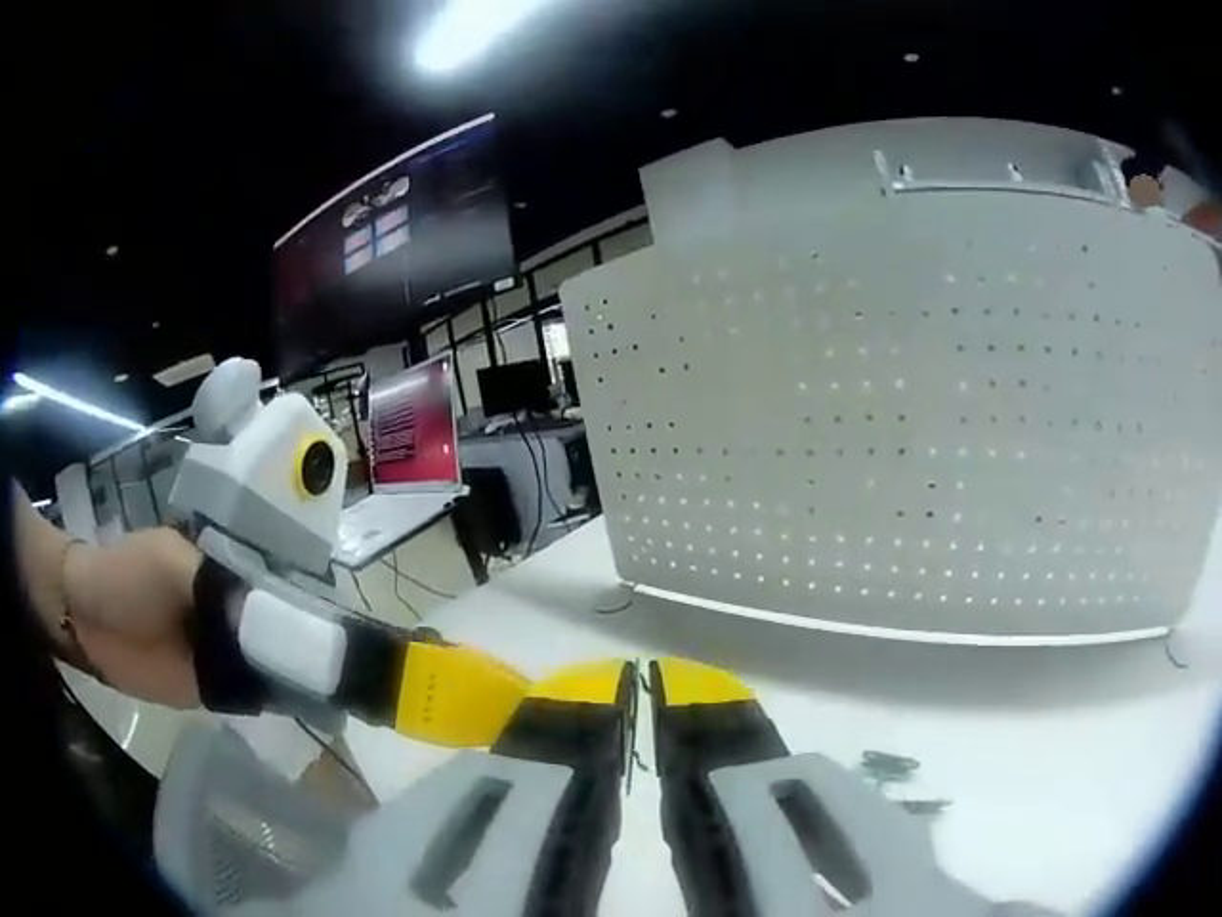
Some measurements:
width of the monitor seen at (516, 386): 0.3m
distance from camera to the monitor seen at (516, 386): 2.8m
